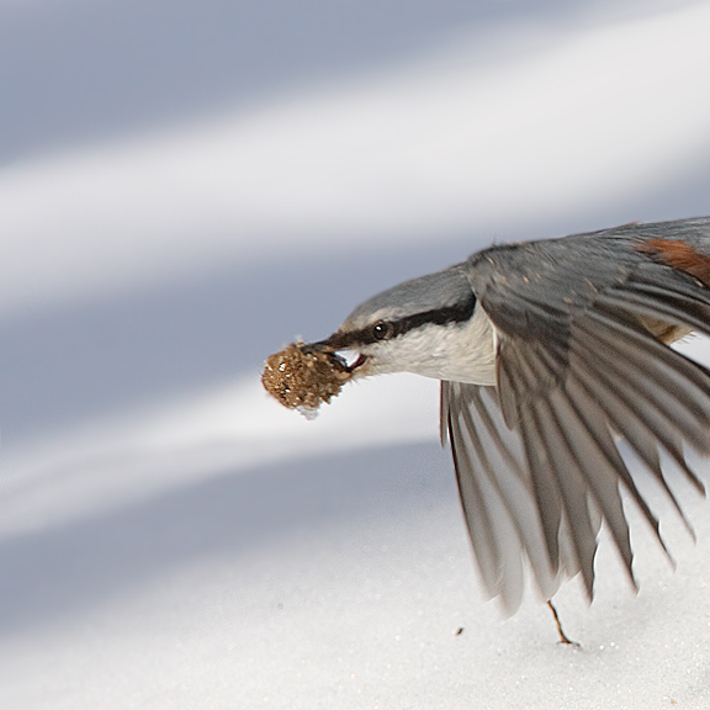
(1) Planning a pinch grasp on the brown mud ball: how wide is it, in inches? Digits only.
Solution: 0.9
